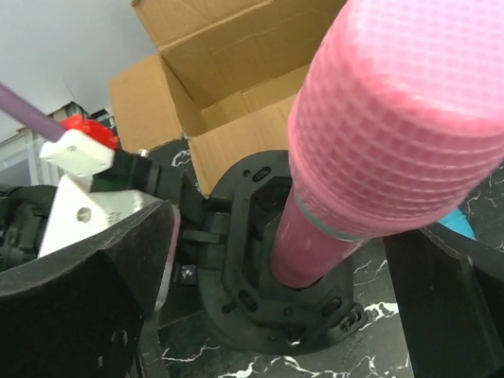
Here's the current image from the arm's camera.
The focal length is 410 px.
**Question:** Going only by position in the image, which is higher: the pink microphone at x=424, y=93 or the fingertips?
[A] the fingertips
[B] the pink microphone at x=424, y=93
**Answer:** B

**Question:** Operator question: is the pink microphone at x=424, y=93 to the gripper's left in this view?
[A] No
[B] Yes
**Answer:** A

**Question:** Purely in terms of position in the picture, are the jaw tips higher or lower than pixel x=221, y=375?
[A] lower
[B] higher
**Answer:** B

